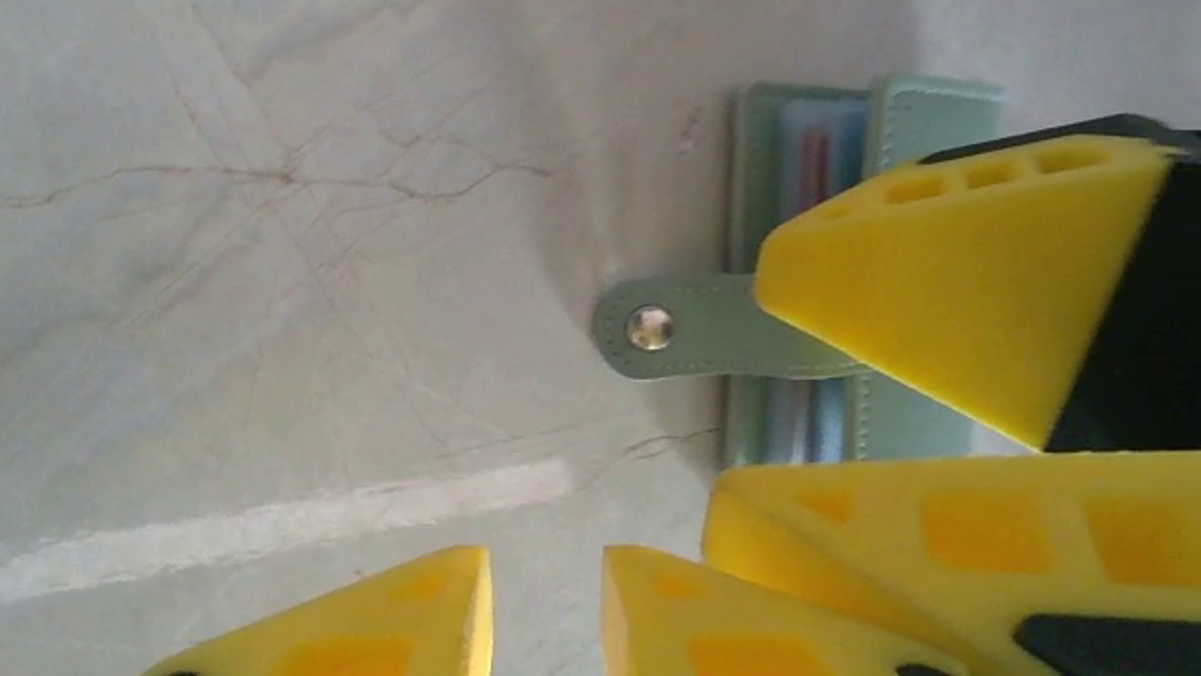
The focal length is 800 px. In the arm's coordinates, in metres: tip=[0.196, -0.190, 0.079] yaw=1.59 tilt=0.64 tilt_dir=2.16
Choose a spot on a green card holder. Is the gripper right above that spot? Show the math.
Green card holder: at (717, 327)
Where the gripper would land: (355, 437)
Gap right in the image ≈ 0.078 m
Gap up in the image ≈ 0.015 m
Image right, in the arm's axes = (cos(yaw), sin(yaw)) = (cos(1.59), sin(1.59)) = (-0.019, 1.000)
Image up, in the arm's axes = (-sin(yaw), cos(yaw)) = (-1.000, -0.019)
Move = gap right × image right + gap up × image up = 0.078 × (-0.019, 1.000) + 0.015 × (-1.000, -0.019) = (-0.016, 0.078) m
Target = tip + move = (0.196, -0.190) + (-0.016, 0.078) = (0.180, -0.112) m
Length of the move = √((-0.016)² + 0.078²) = 0.080 m
Lined up (within 0.02 m)? 0.080 ≥ 0.02, so no
